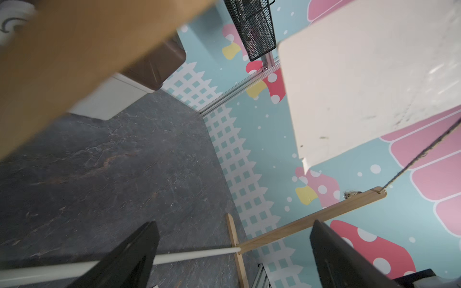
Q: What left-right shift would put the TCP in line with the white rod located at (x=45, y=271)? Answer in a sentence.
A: Compared with the fingertips, the white rod located at (x=45, y=271) sits off to the side by 19.9 centimeters left.
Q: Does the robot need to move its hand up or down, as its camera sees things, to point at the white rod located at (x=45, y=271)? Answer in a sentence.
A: Aiming the end effector at the white rod located at (x=45, y=271) requires, in the camera image, a move down.
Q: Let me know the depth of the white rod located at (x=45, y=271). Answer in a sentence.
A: The white rod located at (x=45, y=271) is at a depth of 17.1 centimeters.
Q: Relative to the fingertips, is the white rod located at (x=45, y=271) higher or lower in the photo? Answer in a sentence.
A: In the photo, the white rod located at (x=45, y=271) appears lower than the fingertips.
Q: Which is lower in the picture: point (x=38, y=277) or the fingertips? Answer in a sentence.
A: Point (x=38, y=277) is lower in the picture.
